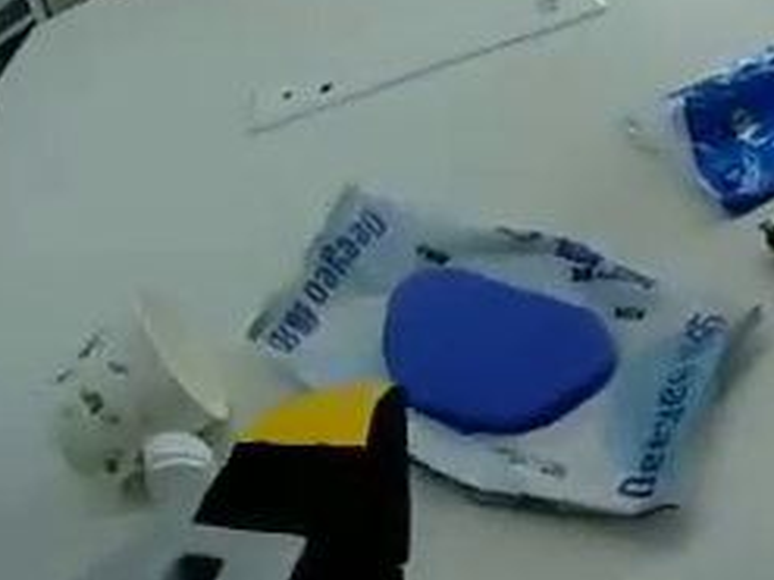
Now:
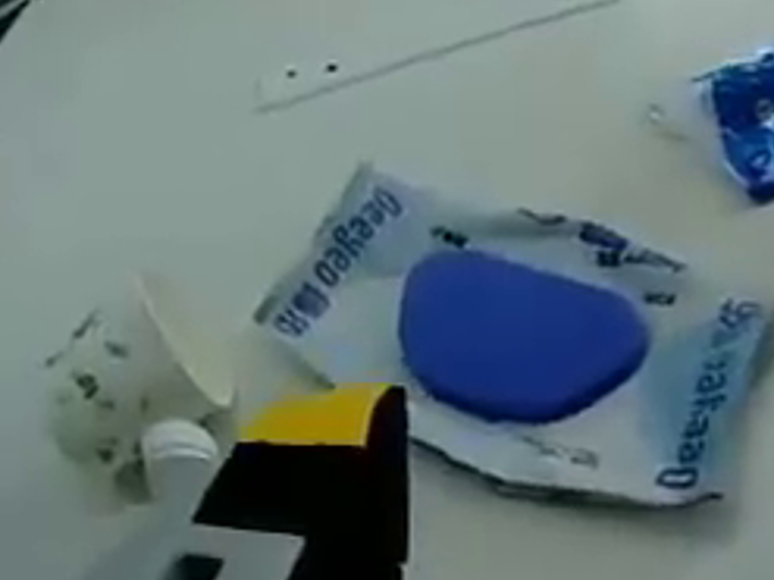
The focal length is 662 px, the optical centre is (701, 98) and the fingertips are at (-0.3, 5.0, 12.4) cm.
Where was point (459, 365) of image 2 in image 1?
[438, 379]
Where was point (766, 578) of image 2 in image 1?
out of view
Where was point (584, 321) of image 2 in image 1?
[557, 335]
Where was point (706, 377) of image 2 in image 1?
[669, 390]
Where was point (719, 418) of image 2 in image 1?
[680, 430]
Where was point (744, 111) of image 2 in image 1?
[719, 124]
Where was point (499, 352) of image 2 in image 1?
[477, 366]
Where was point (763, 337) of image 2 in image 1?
[725, 351]
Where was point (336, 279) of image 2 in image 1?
[325, 297]
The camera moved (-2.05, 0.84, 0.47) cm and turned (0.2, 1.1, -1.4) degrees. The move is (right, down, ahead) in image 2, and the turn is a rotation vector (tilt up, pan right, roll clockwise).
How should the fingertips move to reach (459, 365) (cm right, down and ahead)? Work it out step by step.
Match in image 1: (438, 379)
Lens distortion: too large to triangulate
Depth ≈ 22.9 cm
Right of the camera ≈ -9.4 cm
Down from the camera ≈ 10.3 cm
Offset = (right, down, depth) - fingertips = (-9.4, 10.3, 22.9) - (-0.3, 5.0, 12.4) = (-9.1, 5.3, 10.5) cm
If I closed now, would that point be between the fingertips? no
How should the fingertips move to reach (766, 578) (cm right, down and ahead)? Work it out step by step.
Match in image 1: out of view, so can't triangulate
Depth ≈ 17.5 cm
Right of the camera ≈ 2.1 cm
Down from the camera ≈ 15.8 cm
Offset = (right, down, depth) - fingertips = (2.1, 15.8, 17.5) - (-0.3, 5.0, 12.4) = (2.4, 10.8, 5.1) cm
If I closed now, would that point be between the fingertips? no
